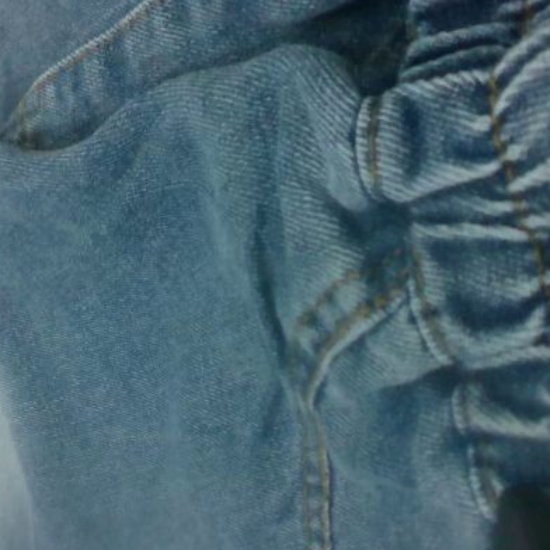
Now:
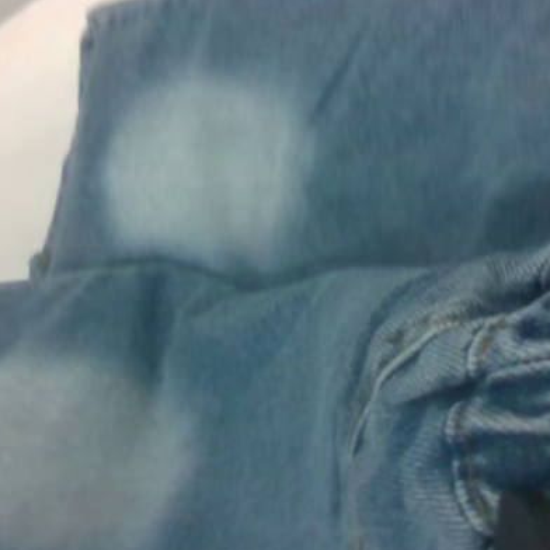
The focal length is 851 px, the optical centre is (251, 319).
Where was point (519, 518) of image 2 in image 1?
on the gripper
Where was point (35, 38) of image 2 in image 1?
out of view
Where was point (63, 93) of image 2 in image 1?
out of view
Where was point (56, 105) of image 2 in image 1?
out of view
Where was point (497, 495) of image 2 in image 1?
on the gripper
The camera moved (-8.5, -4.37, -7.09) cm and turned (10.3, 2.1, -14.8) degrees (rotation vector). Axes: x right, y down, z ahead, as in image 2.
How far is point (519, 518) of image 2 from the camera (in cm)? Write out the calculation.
Match in image 1: it moves with the camera, so can't triangulate
Estimated depth: about 11.0 cm
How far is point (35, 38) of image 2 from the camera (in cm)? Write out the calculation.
Match in image 1: out of view, so can't triangulate
Estimated depth: about 68.3 cm
